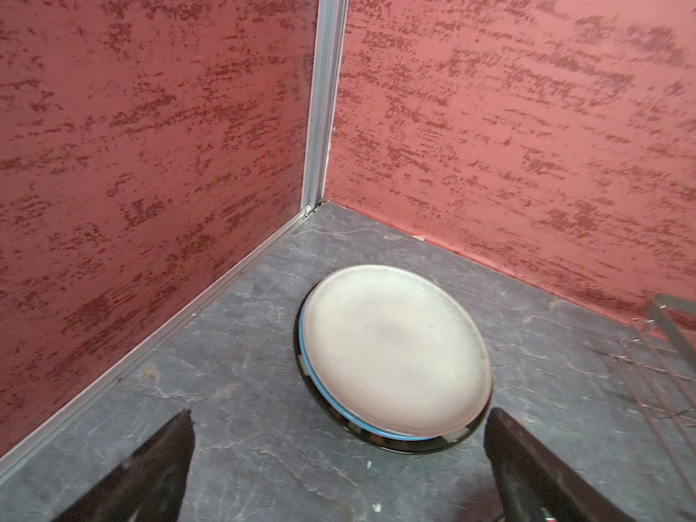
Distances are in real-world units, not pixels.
Tell me the distance between the point at (457, 453) and the point at (551, 25). Round it. 47 cm
Depth to the point at (503, 260), please. Round it. 54 cm
From this vantage point, how far off is the point at (290, 101)? Round it. 45 cm
Depth difference? the point at (551, 25) vs. the point at (19, 353). Round it. 13 cm
What is the distance between the camera and the point at (137, 110)? Round it. 25 cm
How much distance lies between the point at (290, 101) and the point at (19, 353), point to point? Round it. 42 cm
If I'm looking through this camera, how far away is the point at (345, 390)? Round it. 27 cm
what depth is the point at (457, 453) at
Round it. 29 cm
